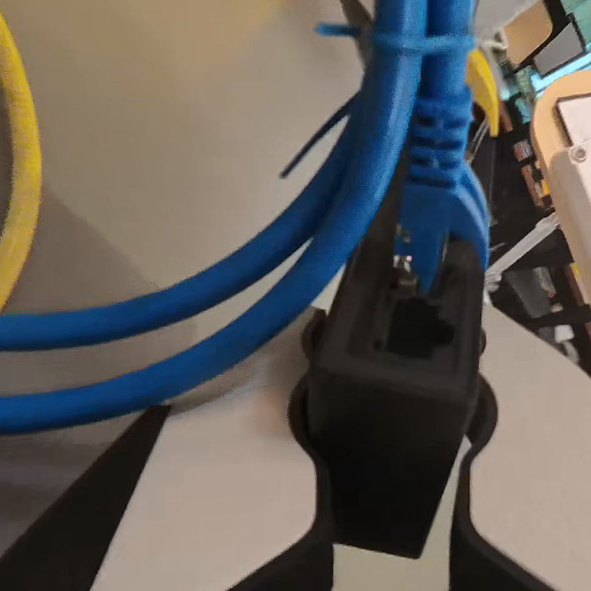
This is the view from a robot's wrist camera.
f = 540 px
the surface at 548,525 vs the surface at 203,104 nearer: the surface at 548,525
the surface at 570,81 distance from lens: 39 cm
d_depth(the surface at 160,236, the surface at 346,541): 9 cm
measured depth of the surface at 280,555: 7 cm
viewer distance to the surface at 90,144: 18 cm
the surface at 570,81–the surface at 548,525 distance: 41 cm
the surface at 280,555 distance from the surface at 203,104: 21 cm
